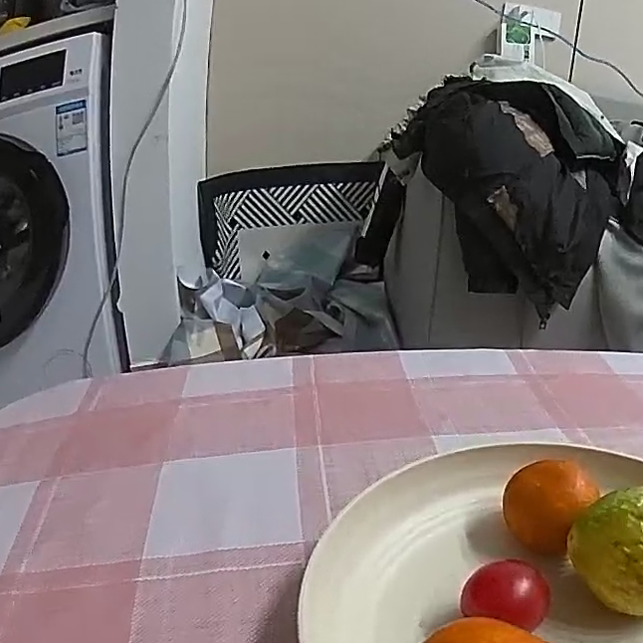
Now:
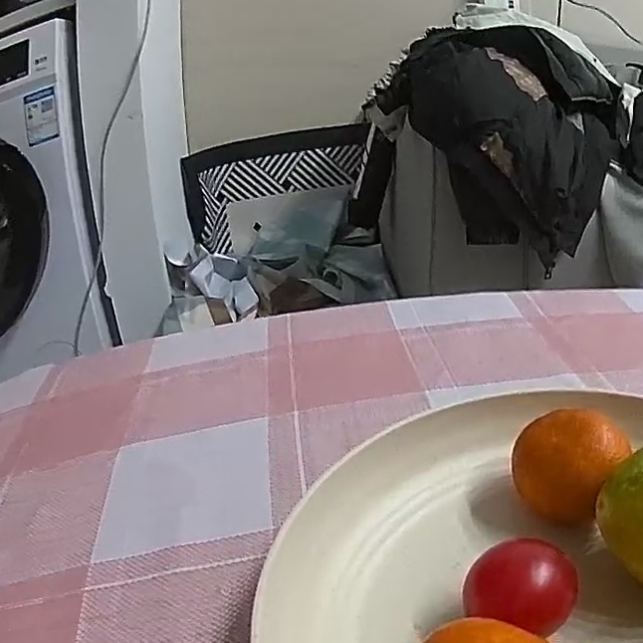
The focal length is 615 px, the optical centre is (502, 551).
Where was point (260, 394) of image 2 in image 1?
[288, 425]
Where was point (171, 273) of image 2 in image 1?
[182, 295]
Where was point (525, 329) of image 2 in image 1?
[518, 386]
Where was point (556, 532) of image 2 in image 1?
[536, 557]
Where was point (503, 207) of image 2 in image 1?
[504, 258]
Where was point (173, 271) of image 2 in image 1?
[184, 293]
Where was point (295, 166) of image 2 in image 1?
[306, 199]
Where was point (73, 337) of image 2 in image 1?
[83, 348]
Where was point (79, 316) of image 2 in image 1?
[90, 328]
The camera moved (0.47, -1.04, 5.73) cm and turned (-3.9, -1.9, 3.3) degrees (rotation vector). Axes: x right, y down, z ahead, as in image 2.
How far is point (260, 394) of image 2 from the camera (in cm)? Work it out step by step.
In image 1: (288, 425)
Lens distortion: too large to triangulate
Estimated depth ≈ 32.1 cm
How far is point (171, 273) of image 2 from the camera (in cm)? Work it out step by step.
In image 1: (182, 295)
Lens distortion: too large to triangulate
Estimated depth ≈ 137.1 cm
